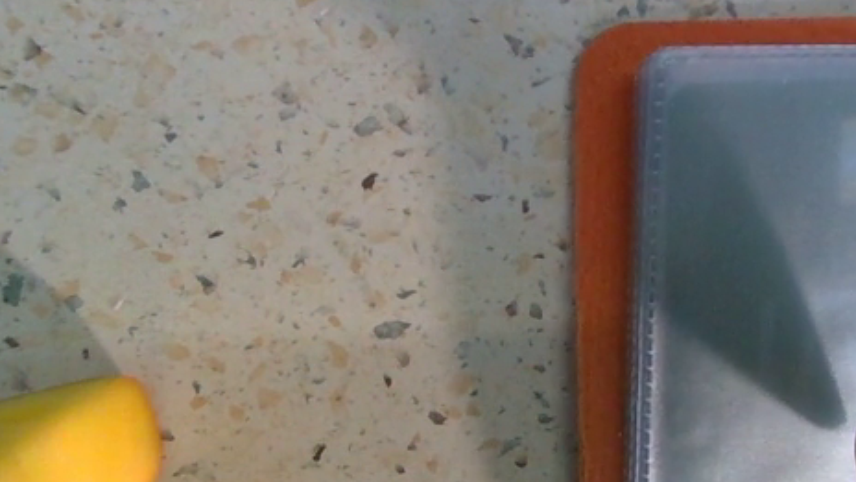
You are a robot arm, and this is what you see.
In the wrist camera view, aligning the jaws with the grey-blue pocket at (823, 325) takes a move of 0.046 m right and 0.005 m up.
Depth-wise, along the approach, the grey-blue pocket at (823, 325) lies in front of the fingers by 0.014 m.
